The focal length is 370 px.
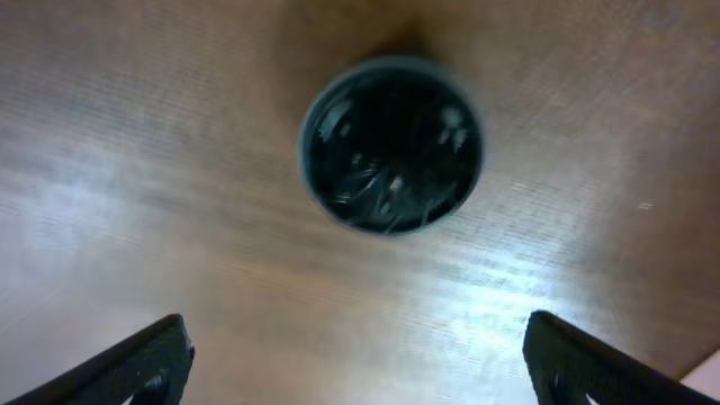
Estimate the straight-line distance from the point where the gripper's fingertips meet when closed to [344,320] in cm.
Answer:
7.4

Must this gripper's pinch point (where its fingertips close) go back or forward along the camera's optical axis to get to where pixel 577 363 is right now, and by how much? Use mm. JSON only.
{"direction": "back", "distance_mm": 22}

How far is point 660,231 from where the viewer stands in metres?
0.14

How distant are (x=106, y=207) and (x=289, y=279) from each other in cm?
7.7

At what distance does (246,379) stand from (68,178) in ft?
0.41

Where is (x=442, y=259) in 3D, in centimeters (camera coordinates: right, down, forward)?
(3.3, 2.3, 14.9)

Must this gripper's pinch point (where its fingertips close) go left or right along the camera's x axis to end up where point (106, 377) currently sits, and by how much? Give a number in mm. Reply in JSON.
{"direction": "left", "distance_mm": 45}

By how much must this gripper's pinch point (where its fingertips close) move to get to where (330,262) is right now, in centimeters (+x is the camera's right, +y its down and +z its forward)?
(-1.2, -0.9, 5.6)

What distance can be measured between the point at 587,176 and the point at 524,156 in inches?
0.99

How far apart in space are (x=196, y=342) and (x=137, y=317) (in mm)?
29

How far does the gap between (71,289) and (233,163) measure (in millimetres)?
104

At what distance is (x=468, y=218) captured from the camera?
0.14 m

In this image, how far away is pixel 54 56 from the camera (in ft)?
0.38

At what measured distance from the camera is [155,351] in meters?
0.08

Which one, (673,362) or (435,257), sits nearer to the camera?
(435,257)

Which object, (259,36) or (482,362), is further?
(482,362)

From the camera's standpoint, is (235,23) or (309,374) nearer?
(235,23)

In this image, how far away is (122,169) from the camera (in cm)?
13.4

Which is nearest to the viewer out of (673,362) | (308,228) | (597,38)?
(597,38)

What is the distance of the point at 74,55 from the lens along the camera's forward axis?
0.12 m

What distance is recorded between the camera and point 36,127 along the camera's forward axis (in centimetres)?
12.8

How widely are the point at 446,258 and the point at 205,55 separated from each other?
0.11 metres

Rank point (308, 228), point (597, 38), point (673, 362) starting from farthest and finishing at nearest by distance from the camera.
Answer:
point (673, 362), point (308, 228), point (597, 38)

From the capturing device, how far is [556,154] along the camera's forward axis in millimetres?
127

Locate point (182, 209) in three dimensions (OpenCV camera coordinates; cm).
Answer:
(-6.9, 0.2, 14.1)

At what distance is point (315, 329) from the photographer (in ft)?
0.56

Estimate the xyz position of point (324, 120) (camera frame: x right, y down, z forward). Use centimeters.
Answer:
(-1.0, -2.3, 10.2)
